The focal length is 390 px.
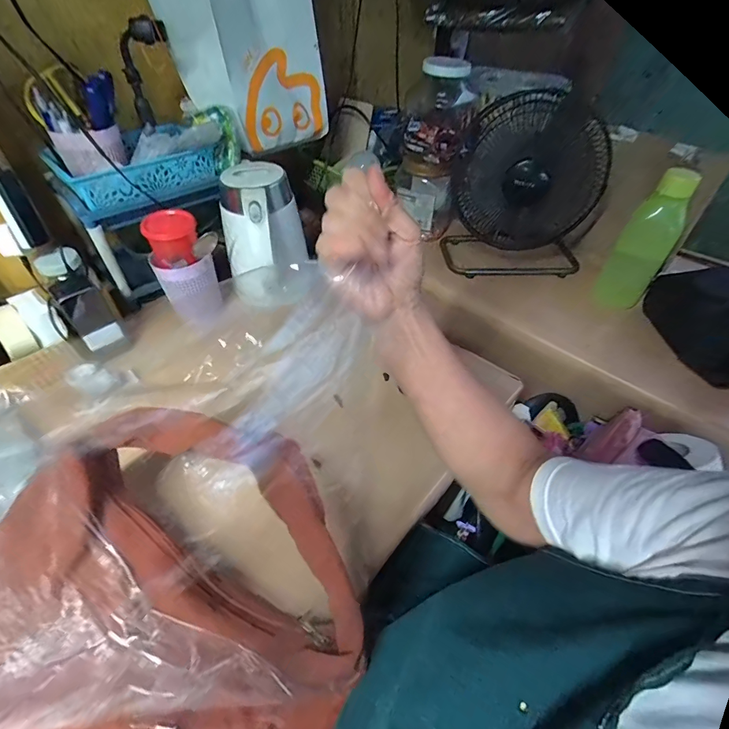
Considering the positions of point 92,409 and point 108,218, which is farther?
point 108,218

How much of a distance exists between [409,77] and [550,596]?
104.5 centimetres

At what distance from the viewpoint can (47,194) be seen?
0.695m

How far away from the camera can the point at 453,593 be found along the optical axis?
1.061 ft

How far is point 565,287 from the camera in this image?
0.889m

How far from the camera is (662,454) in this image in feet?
1.759

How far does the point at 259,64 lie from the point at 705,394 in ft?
3.128

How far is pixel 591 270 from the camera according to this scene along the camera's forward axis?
85.2 cm

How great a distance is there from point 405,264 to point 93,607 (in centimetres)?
36.0

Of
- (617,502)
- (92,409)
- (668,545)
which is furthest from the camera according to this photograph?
(92,409)

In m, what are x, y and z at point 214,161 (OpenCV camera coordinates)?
(-0.270, -0.365, 0.703)

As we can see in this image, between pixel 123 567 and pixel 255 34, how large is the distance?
32.35 inches

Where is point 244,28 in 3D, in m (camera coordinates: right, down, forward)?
(-0.202, -0.567, 0.661)

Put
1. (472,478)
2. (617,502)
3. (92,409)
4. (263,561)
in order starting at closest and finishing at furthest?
(617,502) < (472,478) < (263,561) < (92,409)

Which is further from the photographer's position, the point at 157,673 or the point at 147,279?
the point at 147,279

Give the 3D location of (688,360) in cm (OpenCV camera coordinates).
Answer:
(55.2, -0.6, 66.5)

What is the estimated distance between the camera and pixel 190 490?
44.9 centimetres

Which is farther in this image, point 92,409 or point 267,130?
point 267,130

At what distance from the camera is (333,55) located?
3.161 feet

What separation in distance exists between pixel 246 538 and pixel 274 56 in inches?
31.63

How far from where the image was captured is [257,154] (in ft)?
2.503

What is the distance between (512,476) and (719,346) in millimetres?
548

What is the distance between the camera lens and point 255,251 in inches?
24.88
